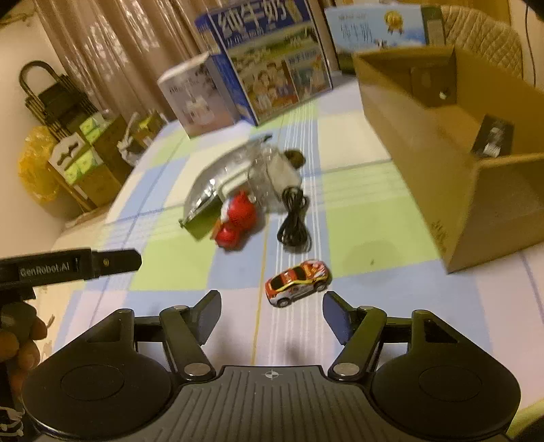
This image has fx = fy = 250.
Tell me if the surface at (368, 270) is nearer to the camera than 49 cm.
Yep

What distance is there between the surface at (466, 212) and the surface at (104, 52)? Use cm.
Roughly 206.2 cm

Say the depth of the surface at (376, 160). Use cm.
Roughly 34.2 cm

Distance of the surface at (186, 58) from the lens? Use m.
Roughly 1.260 m

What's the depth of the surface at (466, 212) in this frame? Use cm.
Roughly 14.5 cm

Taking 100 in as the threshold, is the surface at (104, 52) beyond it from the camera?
Nope

